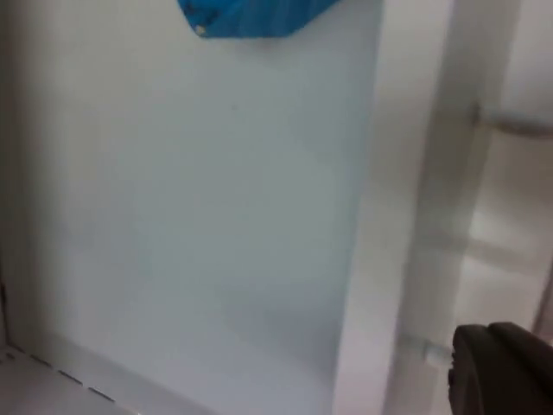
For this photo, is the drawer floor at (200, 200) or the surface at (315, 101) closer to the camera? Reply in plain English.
Of the two, the drawer floor at (200, 200) and the surface at (315, 101), the one nearest the camera is the surface at (315, 101).

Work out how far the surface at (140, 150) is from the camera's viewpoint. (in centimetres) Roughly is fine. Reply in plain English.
The surface at (140, 150) has a depth from the camera of 24 centimetres.

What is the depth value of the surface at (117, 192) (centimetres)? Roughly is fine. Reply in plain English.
The surface at (117, 192) is at a depth of 25 centimetres.

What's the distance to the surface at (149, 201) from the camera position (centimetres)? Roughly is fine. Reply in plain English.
The range from the camera to the surface at (149, 201) is 25 centimetres.

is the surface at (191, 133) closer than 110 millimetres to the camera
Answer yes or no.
No

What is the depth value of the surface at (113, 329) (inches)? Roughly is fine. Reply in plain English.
Along the camera's viewing axis, the surface at (113, 329) is 11 inches out.

